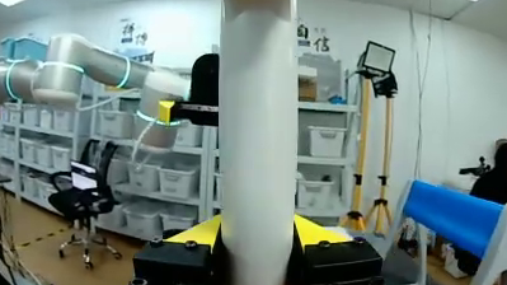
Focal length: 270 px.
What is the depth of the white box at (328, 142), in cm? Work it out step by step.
Actual span ~ 26.4 cm
Edge pixels: (311, 141), (344, 143)
Span in pixels = sqrt((344 - 311)**2 + (143 - 141)**2) = 33 px
Depth = focal length * actual span / span in pixels = 270 * 26.4 / 33 = 216.0 cm
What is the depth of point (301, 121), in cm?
249.5
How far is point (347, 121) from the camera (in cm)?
239.7
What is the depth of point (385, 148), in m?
2.08
